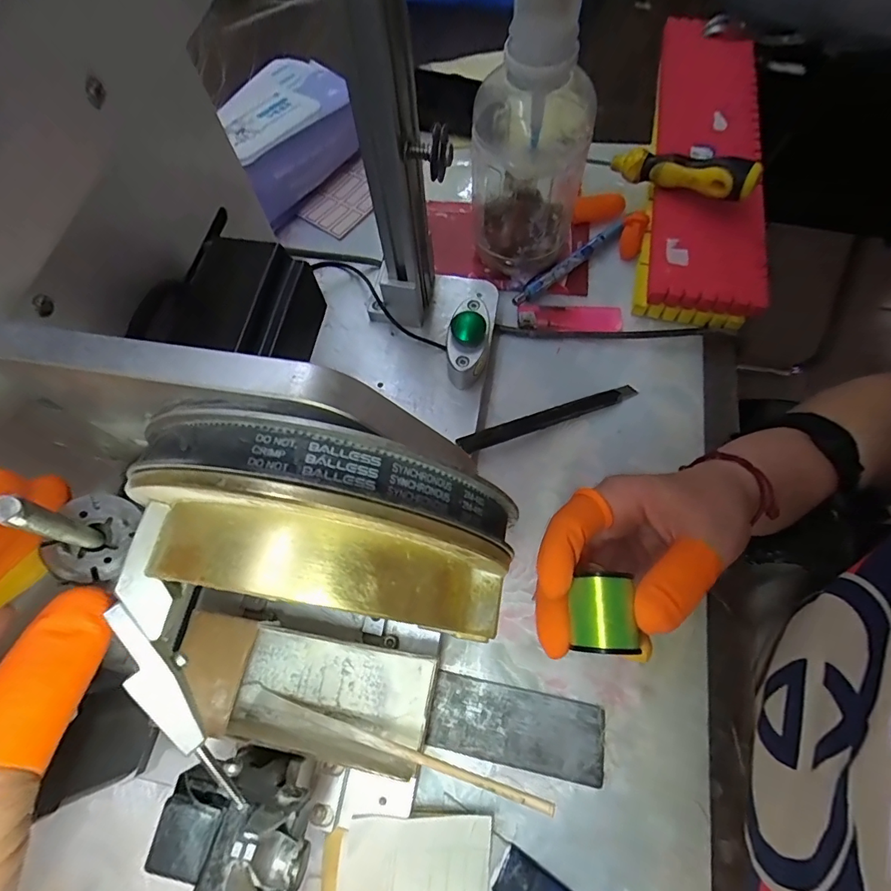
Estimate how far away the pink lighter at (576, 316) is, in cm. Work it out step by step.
Edge pixels: (517, 317), (622, 320)
Physical size across the line of sight ~ 8.1 cm
Size in pixels = sqrt((622 - 517)**2 + (320 - 317)**2) = 105 px
Focal length ~ 460 px
Depth = focal length * physical size / size in pixels = 460 * 8.1 / 105 = 35.5 cm
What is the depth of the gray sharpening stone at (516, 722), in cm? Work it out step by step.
Edge pixels: (431, 707), (604, 748)
Physical size across the line of sight ~ 10.0 cm
Size in pixels = sqrt((604 - 431)**2 + (748 - 707)**2) = 178 px
Depth = focal length * physical size / size in pixels = 460 * 10.0 / 178 = 25.8 cm
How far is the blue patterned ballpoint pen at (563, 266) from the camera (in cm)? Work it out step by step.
Edge pixels: (513, 304), (624, 225)
Physical size across the line of sight ~ 11.0 cm
Size in pixels = sqrt((624 - 513)**2 + (304 - 225)**2) = 136 px
Depth = focal length * physical size / size in pixels = 460 * 11.0 / 136 = 37.2 cm
